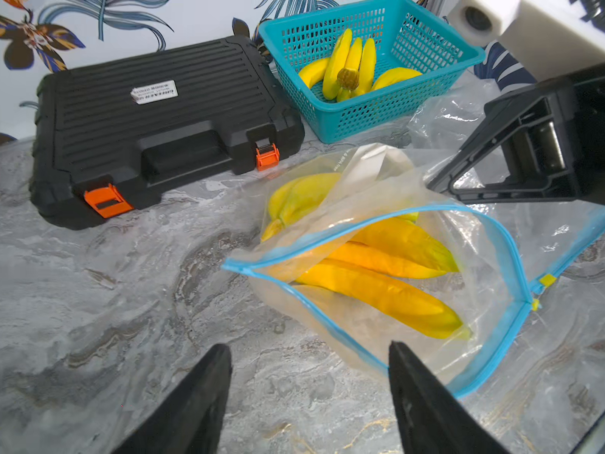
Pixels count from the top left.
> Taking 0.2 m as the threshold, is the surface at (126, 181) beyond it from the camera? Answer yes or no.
Yes.
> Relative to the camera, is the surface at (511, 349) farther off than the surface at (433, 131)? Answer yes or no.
No.
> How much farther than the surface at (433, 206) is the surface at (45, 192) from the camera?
Just about 0.139 m.
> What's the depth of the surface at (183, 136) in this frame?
It's 0.361 m away.
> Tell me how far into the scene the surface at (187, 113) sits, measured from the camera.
The camera is 0.377 m from the surface at (187, 113).
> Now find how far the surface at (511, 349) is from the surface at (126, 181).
Best guess: 0.521 m.
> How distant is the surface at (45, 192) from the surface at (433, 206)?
Around 0.422 m, point to point.
